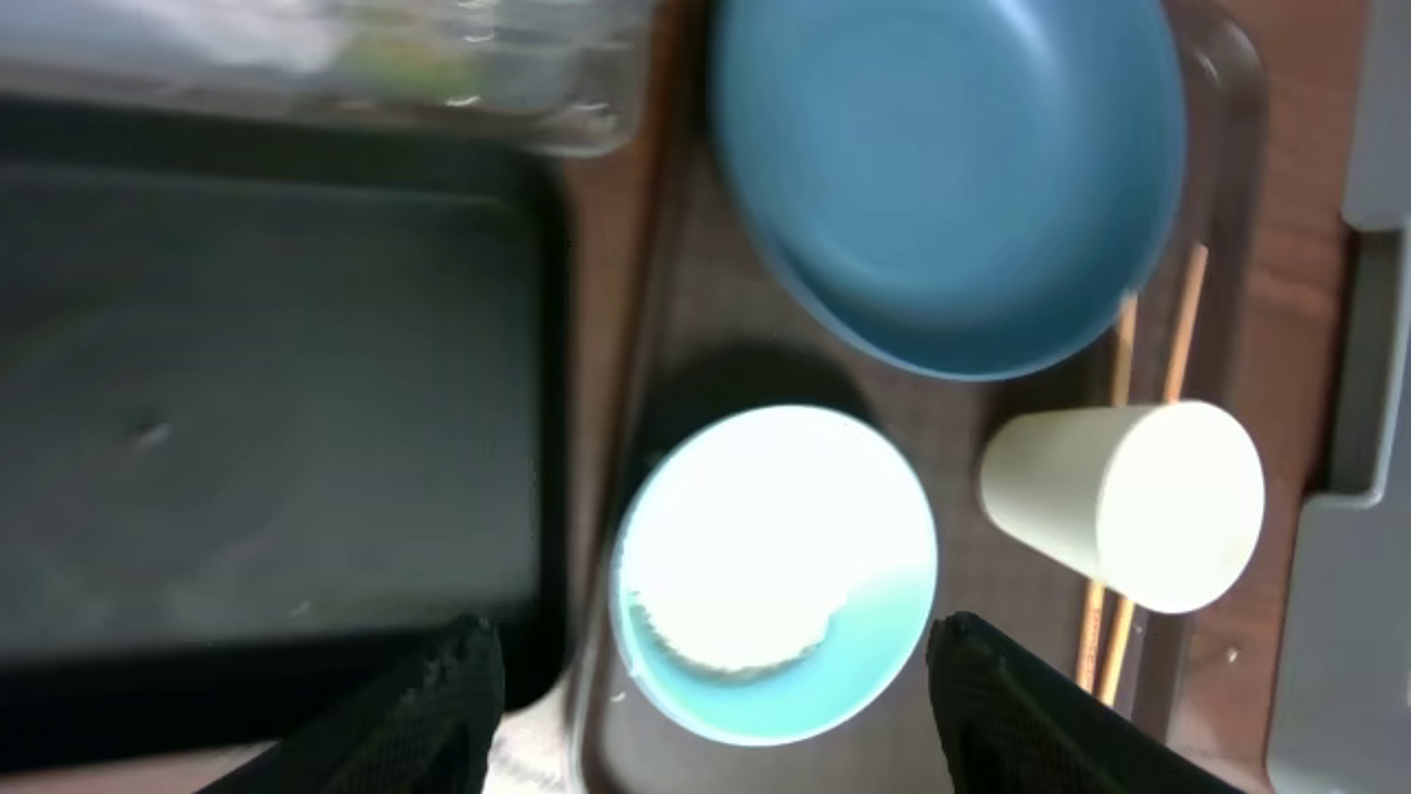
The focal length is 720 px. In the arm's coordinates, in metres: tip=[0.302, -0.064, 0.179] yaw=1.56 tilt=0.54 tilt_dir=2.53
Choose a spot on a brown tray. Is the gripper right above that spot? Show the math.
Brown tray: at (737, 353)
Going straight down, the gripper lands at: (553, 479)
Gap right in the picture: about 0.073 m
Gap up in the picture: about 0.048 m
Picture right, in the arm's axes = (cos(yaw), sin(yaw)) = (cos(1.56), sin(1.56)) = (0.011, 1.000)
Picture up, in the arm's axes = (-sin(yaw), cos(yaw)) = (-1.000, 0.011)
Move = gap right * picture right + gap up * picture up = 0.073 * (0.011, 1.000) + 0.048 * (-1.000, 0.011) = (-0.047, 0.074) m
Goal = tip + move = (0.302, -0.064) + (-0.047, 0.074) = (0.255, 0.010) m
Distance to move = sqrt((-0.047)^2 + 0.074^2) = 0.088 m
Lined up (within 0.02 m)? 0.088 >= 0.02, so no
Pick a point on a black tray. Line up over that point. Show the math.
Black tray: at (287, 287)
Going straight down, the gripper lands at: (553, 479)
Gap right in the picture: about -0.090 m
Gap up in the picture: about 0.068 m
Picture right, in the arm's axes = (cos(yaw), sin(yaw)) = (cos(1.56), sin(1.56)) = (0.011, 1.000)
Picture up, in the arm's axes = (-sin(yaw), cos(yaw)) = (-1.000, 0.011)
Move = gap right * picture right + gap up * picture up = -0.090 * (0.011, 1.000) + 0.068 * (-1.000, 0.011) = (-0.069, -0.089) m
Goal = tip + move = (0.302, -0.064) + (-0.069, -0.089) = (0.233, -0.153) m
Distance to move = sqrt((-0.069)^2 + (-0.089)^2) = 0.113 m
Lined up to begin with (within 0.02 m)? 0.113 >= 0.02, so no
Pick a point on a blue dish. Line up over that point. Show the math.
Blue dish: at (953, 131)
Going straight down, the gripper lands at: (553, 479)
Gap right in the picture: about 0.172 m
Gap up in the picture: about 0.148 m
Picture right, in the arm's axes = (cos(yaw), sin(yaw)) = (cos(1.56), sin(1.56)) = (0.011, 1.000)
Picture up, in the arm's axes = (-sin(yaw), cos(yaw)) = (-1.000, 0.011)
Move = gap right * picture right + gap up * picture up = 0.172 * (0.011, 1.000) + 0.148 * (-1.000, 0.011) = (-0.146, 0.174) m
Goal = tip + move = (0.302, -0.064) + (-0.146, 0.174) = (0.156, 0.110) m
Distance to move = sqrt((-0.146)^2 + 0.174^2) = 0.227 m
Lined up to begin with (within 0.02 m)? 0.227 >= 0.02, so no
